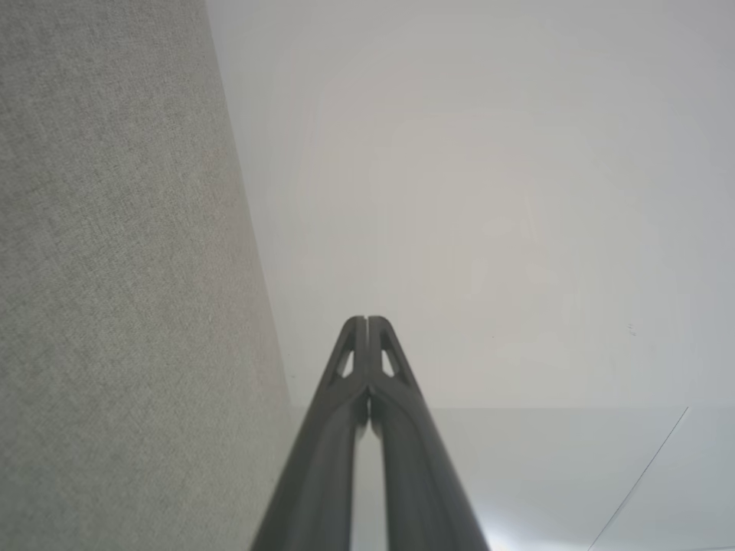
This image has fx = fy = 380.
[request] I'd like the distance from the camera to the spot at (34, 202). Measure in cm. Use a full sentence.
[reply] From the lens, the spot at (34, 202) is about 14.3 cm away.
[request] Range to the spot at (134, 204), in cm? Use a full sentence.
[reply] From the viewpoint of this photo, the spot at (134, 204) is 20.0 cm away.
[request] What's the front-to-back distance from the spot at (206, 425) to the spot at (240, 227), relative to the camera, in cm? Use a full sentence.
[reply] The spot at (240, 227) is farther from the camera than the spot at (206, 425) by 8.4 cm.
[request] How far away from the viewer does the spot at (60, 50) sit, in cm? Use a full sentence.
[reply] In camera coordinates, the spot at (60, 50) has a depth of 15.3 cm.
[request] What's the distance from my viewpoint to the spot at (53, 29), in cm? Use a full sentence.
[reply] The spot at (53, 29) is at a depth of 14.8 cm.
